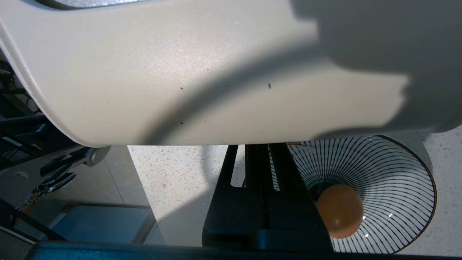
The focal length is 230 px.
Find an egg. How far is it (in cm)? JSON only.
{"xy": [339, 211], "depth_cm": 20.1}
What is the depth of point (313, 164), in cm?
21.9
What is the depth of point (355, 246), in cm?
24.7
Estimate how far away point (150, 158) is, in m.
0.288
